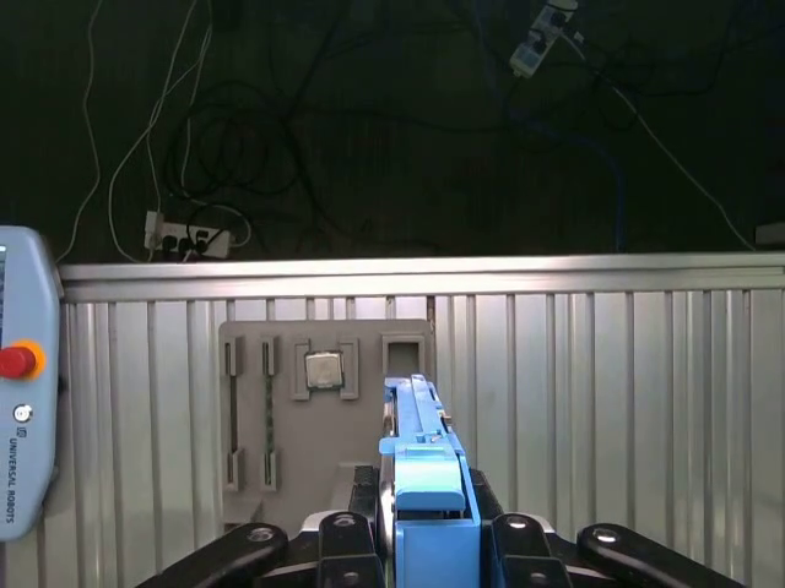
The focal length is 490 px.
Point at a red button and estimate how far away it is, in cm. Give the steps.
Location: (17, 360)
Edge pixels: (18, 347), (18, 379)
Apparent span = 379 - 347 = 32 px
Physical span ≈ 2.9 cm
Depth = focal length × physical span / apparent span = 490 × 2.9 / 32 = 44.4 cm
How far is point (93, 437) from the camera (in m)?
0.486
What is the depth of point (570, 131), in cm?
131.8
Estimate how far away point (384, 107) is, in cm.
131.4
